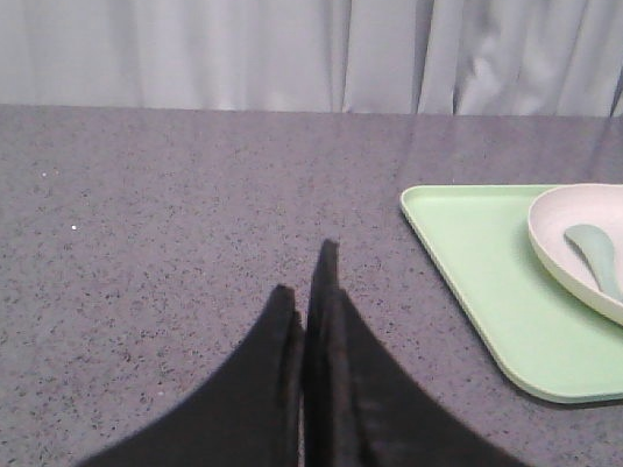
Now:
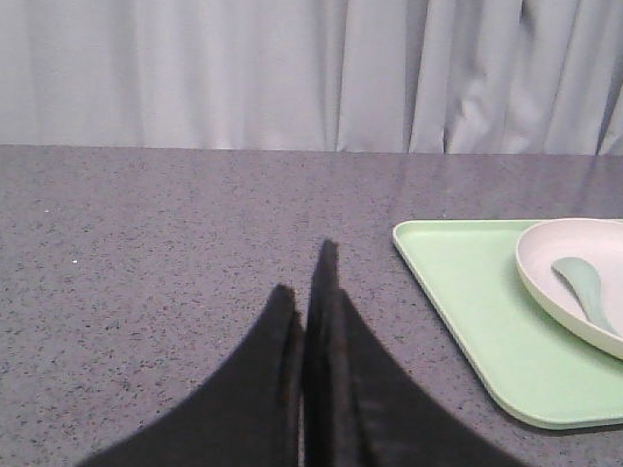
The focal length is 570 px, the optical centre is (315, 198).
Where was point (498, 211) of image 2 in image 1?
[509, 175]
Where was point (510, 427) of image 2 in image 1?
[519, 401]
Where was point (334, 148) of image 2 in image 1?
[340, 109]
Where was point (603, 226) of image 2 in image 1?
[618, 192]
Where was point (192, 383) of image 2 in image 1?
[194, 354]
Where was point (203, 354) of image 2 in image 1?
[206, 324]
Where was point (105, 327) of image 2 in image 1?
[105, 296]
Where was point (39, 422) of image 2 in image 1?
[38, 393]
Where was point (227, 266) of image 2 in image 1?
[230, 232]
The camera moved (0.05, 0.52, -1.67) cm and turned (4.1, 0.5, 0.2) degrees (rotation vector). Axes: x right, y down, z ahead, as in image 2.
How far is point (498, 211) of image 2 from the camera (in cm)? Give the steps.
Same point in image 1: (509, 175)
Lens distortion: small
With the camera's turn undone = (509, 175) rotated by (-4.1, -0.5, -0.2) degrees = (503, 215)
Disparity in x = 503 - 498 = 5 px, too small to triangulate
Depth: about 66.2 cm
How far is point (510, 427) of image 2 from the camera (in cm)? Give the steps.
Same point in image 1: (519, 401)
Lens distortion: small
With the camera's turn undone = (519, 401) rotated by (-4.1, -0.5, -0.2) degrees = (520, 447)
Disparity in y = 447 - 427 = 20 px
Pixels from centre = 447 - 198 = 249 px
Depth = (focal length * move down - pixels from centre * move ahead) / disparity = (570 * 0.52 - 249 * (-1.67)) / 20 = (296.4 - (-415.83)) / 20 = 712.23 / 20 = 35.6 cm
